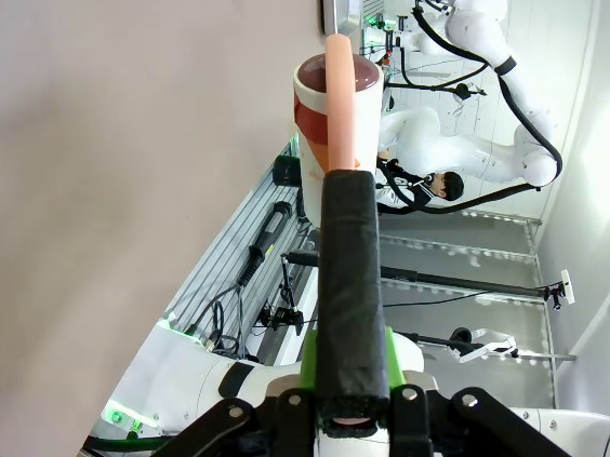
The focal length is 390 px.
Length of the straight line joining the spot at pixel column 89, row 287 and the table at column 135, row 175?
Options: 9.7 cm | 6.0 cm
9.7 cm
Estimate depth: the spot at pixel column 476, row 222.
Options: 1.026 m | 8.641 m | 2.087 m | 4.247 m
4.247 m
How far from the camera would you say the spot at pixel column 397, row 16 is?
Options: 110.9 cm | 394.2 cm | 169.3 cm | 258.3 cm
258.3 cm
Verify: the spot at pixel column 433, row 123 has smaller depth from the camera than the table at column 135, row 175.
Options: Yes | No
No
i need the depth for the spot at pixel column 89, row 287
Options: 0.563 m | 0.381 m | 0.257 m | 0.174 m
0.257 m
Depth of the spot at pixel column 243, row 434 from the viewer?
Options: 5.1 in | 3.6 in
3.6 in
